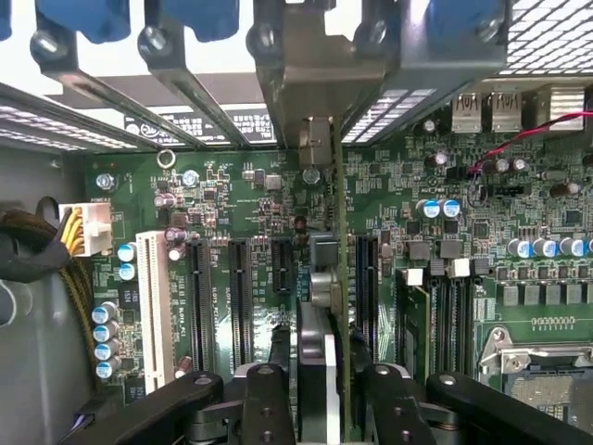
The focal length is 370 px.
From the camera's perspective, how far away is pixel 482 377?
0.18 m

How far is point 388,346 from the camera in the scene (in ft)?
0.60

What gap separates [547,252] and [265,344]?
0.14m

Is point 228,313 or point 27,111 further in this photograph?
point 228,313

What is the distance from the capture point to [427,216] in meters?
0.17

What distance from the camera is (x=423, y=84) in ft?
0.26

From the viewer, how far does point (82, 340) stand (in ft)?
0.59

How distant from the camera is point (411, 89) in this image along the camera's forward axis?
82mm

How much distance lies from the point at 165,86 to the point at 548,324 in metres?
0.20

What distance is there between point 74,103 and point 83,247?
0.273 ft

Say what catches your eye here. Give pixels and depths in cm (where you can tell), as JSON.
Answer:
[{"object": "motherboard", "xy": [520, 278], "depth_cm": 17.9}, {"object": "gpu", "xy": [339, 278]}]

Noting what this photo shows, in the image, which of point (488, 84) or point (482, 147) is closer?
point (488, 84)

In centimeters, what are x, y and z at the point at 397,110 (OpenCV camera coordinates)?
(2.9, -3.3, 10.3)

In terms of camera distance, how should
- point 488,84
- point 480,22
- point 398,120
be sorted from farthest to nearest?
point 488,84 > point 398,120 > point 480,22

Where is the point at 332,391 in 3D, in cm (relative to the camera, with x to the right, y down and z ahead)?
(1.1, 4.9, 10.9)

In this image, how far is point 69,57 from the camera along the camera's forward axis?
2.67 inches

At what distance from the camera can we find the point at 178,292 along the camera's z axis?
17.8cm

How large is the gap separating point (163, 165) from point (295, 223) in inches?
2.72
